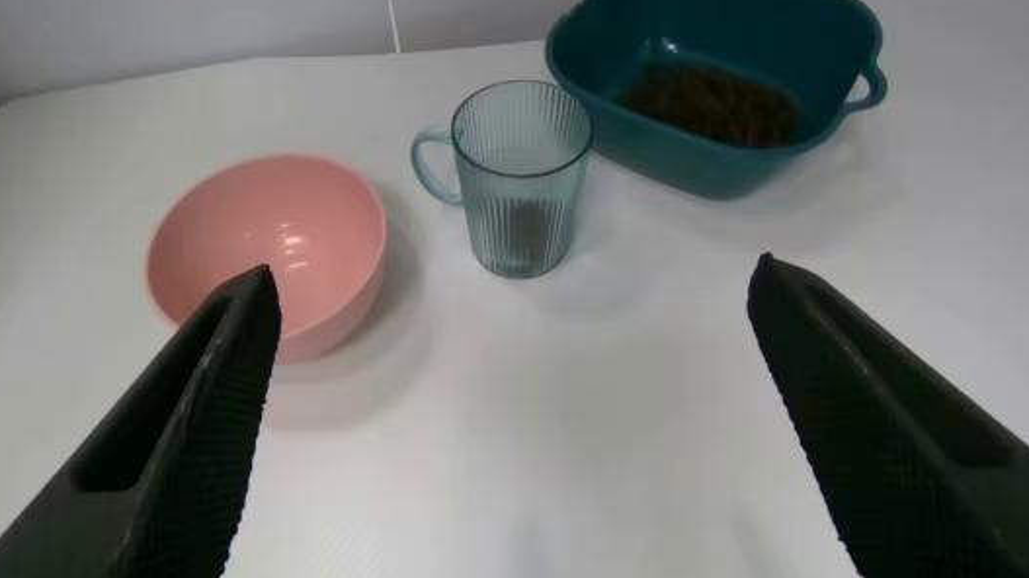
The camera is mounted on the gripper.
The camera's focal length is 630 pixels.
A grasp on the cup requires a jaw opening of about 93 mm.
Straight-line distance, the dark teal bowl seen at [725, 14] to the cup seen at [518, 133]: 241 mm.
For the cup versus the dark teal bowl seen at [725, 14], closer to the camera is the cup.
